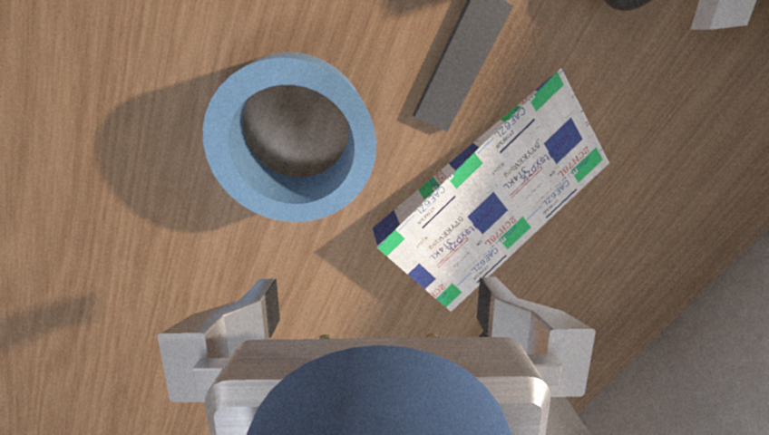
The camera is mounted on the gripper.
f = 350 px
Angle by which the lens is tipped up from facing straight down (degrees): 30°
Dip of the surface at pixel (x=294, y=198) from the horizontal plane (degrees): 90°
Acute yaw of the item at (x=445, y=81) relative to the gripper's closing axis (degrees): 65°
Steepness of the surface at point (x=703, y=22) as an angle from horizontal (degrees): 90°
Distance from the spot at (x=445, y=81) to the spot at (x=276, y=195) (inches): 5.7 inches
